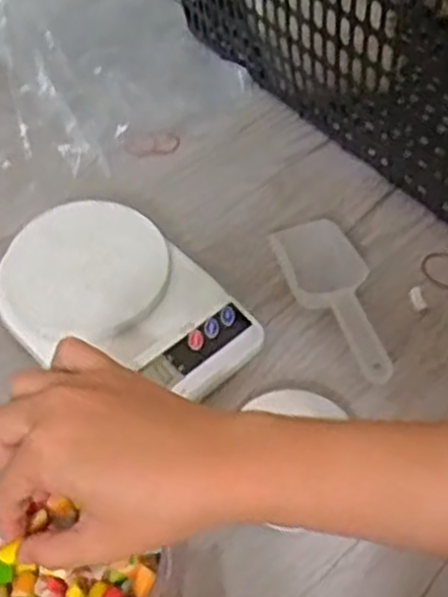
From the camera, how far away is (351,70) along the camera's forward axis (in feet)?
1.862

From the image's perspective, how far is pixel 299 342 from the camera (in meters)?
0.554

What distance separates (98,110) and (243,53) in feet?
0.444

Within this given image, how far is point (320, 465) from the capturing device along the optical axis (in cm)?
31.5

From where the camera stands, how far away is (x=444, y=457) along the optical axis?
32.1 cm

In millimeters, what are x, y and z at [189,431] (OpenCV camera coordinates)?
(-13, 52, 318)

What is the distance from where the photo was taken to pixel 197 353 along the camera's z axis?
543 millimetres

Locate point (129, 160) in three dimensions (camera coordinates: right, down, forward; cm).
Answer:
(-7.6, -11.2, 65.3)

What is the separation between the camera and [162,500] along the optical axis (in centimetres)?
31.0

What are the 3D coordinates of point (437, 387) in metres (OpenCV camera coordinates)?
(0.142, 0.059, 0.536)

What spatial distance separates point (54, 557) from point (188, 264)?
0.279 m

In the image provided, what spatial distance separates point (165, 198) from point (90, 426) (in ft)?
1.135

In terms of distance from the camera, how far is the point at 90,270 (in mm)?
550

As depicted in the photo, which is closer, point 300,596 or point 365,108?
point 300,596

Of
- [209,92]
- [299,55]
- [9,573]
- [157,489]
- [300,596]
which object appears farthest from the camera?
[209,92]

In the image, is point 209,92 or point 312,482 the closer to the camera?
point 312,482

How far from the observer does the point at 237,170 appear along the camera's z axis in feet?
2.170

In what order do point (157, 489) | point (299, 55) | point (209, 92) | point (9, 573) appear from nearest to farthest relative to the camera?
point (157, 489), point (9, 573), point (299, 55), point (209, 92)

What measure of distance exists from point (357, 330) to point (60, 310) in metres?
0.199

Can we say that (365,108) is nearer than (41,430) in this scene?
No

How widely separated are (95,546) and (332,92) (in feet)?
1.325

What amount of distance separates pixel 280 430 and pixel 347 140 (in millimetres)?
401

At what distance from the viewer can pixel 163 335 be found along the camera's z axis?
1.777ft
